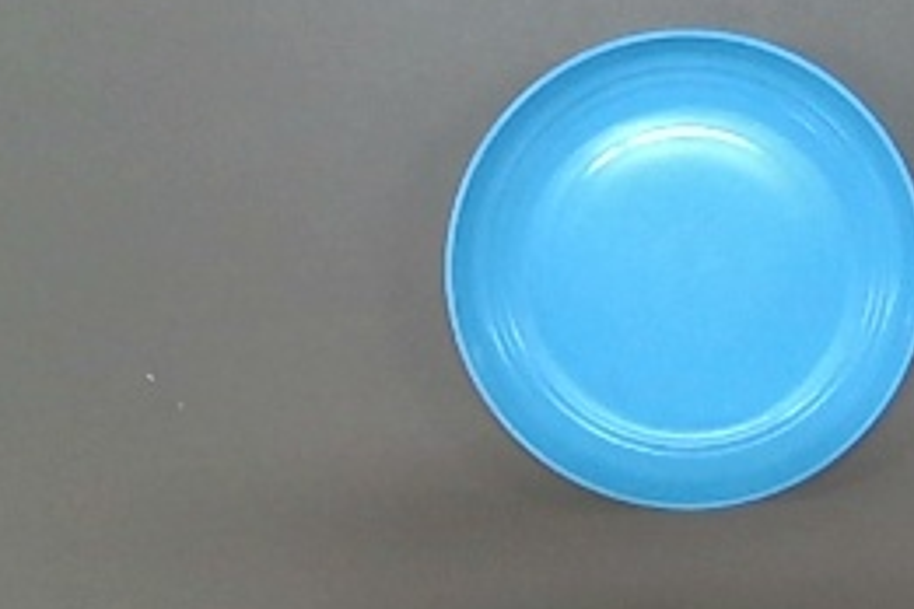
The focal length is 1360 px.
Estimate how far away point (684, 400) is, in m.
0.573
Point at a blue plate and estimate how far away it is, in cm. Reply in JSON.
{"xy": [688, 222], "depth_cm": 56.6}
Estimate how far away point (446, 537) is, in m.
0.592
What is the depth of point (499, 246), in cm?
56.2
